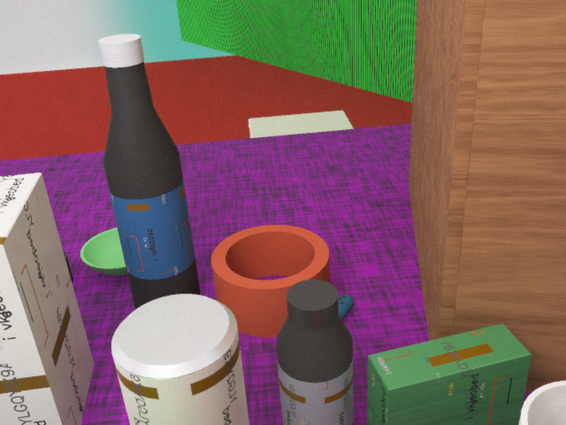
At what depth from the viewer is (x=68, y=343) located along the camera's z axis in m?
0.410

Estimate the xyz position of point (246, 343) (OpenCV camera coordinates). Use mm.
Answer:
(-30, 106, 483)

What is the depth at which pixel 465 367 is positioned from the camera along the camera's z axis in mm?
354

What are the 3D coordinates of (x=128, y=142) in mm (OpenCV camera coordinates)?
(-116, -53, 450)

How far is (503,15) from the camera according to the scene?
306 millimetres

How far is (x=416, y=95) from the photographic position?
1.976 ft

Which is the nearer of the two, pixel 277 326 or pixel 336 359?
pixel 336 359

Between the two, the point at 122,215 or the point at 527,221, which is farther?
the point at 122,215

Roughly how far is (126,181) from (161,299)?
0.150 meters

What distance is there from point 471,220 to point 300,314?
120mm

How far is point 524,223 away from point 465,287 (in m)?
0.057

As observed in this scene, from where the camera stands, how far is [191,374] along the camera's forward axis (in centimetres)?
29.1

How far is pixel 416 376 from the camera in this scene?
1.148 ft

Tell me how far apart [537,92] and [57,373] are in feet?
1.080

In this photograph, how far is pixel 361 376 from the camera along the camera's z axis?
0.444 meters

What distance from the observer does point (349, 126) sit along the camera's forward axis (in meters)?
1.956

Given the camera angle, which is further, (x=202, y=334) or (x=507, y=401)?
(x=507, y=401)
